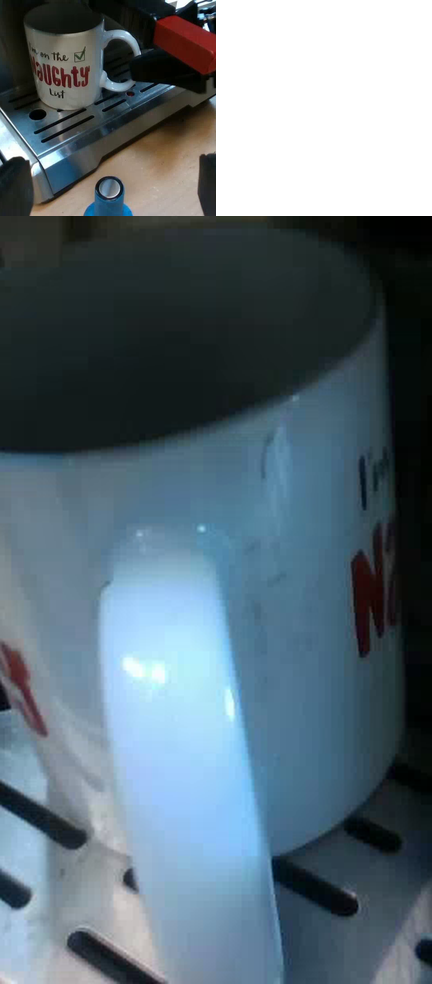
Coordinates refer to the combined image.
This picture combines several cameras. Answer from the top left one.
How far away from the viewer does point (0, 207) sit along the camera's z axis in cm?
9.0

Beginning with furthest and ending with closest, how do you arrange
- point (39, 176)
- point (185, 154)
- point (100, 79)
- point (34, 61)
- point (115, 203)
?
point (185, 154) → point (100, 79) → point (34, 61) → point (39, 176) → point (115, 203)

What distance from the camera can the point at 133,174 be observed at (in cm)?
32.0

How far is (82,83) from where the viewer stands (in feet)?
0.977

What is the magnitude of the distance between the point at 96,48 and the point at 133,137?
0.450 ft

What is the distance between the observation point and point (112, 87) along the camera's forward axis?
329 mm

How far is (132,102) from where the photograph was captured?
1.087 feet

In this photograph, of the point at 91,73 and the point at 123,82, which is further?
the point at 123,82

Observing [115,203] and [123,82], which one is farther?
[123,82]

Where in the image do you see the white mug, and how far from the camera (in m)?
(64,58), 0.272 m

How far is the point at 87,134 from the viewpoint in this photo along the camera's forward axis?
29.2cm

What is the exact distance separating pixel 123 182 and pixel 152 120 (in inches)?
3.39

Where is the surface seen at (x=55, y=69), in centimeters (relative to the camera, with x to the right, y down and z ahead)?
(-5.4, -4.0, 28.1)

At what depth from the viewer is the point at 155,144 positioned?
35.6cm

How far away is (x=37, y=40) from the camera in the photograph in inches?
10.53

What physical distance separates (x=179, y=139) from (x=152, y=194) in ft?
0.314

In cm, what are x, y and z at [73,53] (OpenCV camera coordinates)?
(-3.4, -5.4, 27.0)

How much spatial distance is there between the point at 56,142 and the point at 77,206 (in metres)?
0.072
